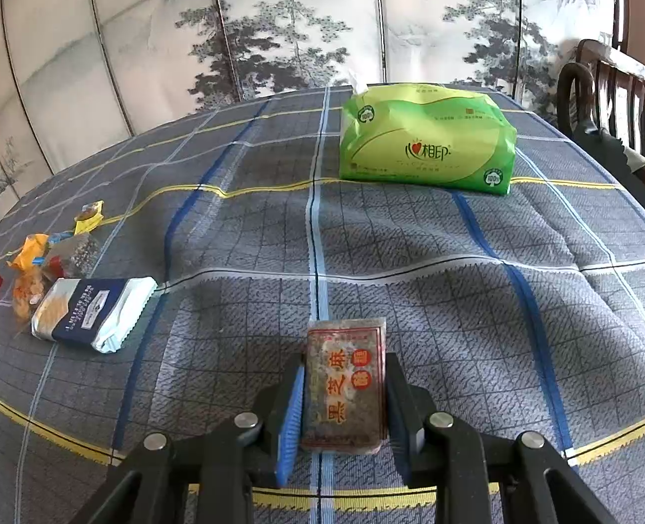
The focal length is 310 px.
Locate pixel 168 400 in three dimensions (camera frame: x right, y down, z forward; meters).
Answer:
(-0.074, 0.064, 0.121)

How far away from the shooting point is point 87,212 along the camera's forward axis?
0.824 ft

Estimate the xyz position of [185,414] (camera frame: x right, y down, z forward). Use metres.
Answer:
(-0.063, 0.067, 0.116)

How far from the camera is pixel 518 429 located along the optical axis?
0.296 ft

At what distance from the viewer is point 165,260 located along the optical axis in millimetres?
186

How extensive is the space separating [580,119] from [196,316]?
1.215 metres

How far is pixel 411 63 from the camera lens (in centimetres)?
84.6

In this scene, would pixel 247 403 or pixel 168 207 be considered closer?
pixel 247 403

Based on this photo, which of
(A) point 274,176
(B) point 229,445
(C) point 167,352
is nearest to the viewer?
(B) point 229,445

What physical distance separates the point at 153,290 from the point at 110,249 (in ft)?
0.331

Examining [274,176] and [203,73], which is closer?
[274,176]

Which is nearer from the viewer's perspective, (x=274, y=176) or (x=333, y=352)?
(x=333, y=352)

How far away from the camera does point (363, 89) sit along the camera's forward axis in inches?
8.54

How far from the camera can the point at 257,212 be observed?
0.718ft

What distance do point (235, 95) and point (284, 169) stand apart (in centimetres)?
82.6

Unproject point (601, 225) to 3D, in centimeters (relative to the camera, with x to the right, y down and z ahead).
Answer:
(21.8, -3.4, 16.5)

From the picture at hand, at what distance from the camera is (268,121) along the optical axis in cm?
38.2

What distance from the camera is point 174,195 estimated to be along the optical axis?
234mm

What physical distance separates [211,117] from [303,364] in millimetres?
499

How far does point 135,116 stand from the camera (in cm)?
92.0

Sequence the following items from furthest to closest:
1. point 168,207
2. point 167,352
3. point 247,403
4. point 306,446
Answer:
point 168,207 > point 167,352 > point 247,403 > point 306,446

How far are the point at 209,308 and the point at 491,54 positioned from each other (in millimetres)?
1159

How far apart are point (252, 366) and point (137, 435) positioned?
0.069m
